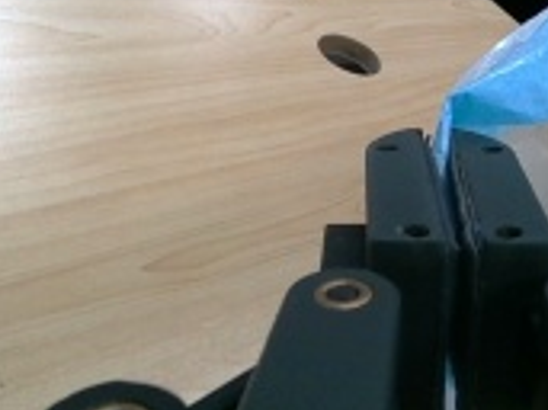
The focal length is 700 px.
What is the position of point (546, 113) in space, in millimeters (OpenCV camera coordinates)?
(54, -18, 131)

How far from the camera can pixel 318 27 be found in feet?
1.712

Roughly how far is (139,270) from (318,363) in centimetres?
25.5

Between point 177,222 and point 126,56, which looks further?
point 126,56

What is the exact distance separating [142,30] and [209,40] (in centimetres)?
4.2

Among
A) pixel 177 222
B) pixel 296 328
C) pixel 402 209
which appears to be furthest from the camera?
pixel 177 222

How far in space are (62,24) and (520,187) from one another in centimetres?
37.9

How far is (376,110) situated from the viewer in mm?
465

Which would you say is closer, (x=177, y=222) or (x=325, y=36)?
(x=177, y=222)

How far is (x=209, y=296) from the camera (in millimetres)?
314

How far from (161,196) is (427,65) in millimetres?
275

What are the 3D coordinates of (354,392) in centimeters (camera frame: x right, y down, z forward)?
(0.7, 1.6, 6.0)

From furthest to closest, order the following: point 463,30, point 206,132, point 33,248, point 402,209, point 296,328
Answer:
point 463,30 > point 206,132 > point 33,248 > point 402,209 > point 296,328

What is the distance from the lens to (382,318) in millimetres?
71

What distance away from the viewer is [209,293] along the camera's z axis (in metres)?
0.315

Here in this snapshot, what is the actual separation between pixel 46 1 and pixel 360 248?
0.388 meters

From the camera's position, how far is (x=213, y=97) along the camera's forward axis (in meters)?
0.419

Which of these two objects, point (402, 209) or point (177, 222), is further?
point (177, 222)

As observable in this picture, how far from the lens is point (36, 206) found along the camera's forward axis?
0.324 meters

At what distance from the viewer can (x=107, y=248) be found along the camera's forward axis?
1.039 feet

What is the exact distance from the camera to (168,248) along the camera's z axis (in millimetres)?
326

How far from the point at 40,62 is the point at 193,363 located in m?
0.198

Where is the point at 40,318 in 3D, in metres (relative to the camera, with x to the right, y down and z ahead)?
(-0.087, 0.044, 0.283)
